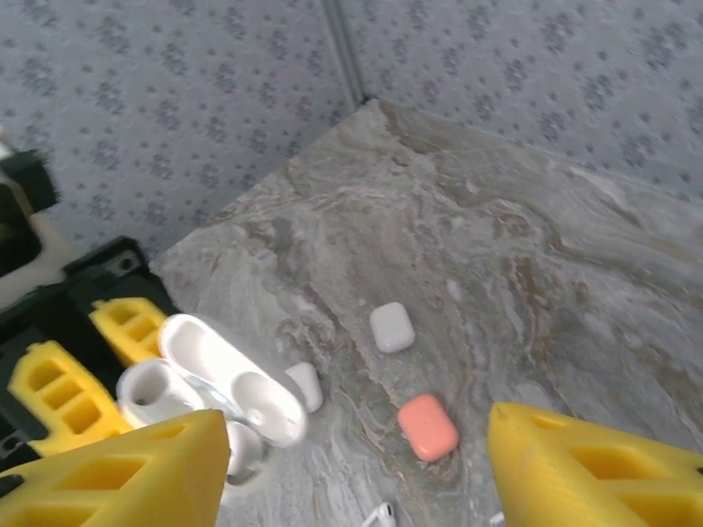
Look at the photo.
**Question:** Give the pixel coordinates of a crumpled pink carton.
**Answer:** I don't see the crumpled pink carton anywhere in the frame.

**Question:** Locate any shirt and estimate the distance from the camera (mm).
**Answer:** The camera can't see the shirt from here.

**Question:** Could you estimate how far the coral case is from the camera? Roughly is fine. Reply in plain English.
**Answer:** In this image, the depth of the coral case is roughly 400 mm.

